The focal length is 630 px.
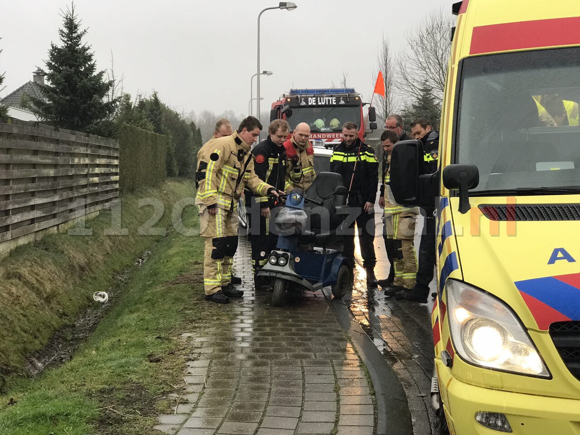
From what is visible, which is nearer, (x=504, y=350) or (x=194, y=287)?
(x=504, y=350)

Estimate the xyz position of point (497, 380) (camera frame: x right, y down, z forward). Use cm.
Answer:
(88, 70, 266)

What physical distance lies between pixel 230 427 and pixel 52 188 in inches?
304

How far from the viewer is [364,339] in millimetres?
6172

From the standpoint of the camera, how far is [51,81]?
1922cm

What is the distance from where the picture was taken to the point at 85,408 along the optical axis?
418 cm

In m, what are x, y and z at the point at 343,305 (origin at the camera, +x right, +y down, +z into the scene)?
(0.66, 1.09, 7.74)

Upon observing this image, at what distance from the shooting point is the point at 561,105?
3.77 meters

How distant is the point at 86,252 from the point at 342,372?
736 cm

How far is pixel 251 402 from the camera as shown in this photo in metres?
4.41

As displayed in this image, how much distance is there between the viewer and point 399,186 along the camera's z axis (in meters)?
4.12

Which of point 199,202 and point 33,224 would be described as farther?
point 33,224

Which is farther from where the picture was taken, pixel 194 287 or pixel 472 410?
pixel 194 287

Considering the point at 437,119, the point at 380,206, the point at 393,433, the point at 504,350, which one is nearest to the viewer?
the point at 504,350

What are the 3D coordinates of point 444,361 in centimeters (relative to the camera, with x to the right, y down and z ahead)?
(75, 69, 302)

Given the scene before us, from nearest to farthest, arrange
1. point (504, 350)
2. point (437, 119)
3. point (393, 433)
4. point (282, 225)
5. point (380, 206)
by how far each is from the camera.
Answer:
point (504, 350) < point (393, 433) < point (282, 225) < point (380, 206) < point (437, 119)

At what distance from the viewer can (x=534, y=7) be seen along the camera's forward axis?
158 inches

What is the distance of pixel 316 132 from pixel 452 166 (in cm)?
1374

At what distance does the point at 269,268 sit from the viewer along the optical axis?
729 cm

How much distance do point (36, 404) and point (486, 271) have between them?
318 centimetres

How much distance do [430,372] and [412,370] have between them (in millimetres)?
148

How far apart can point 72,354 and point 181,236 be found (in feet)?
27.2

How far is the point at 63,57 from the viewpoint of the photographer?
19.5 metres
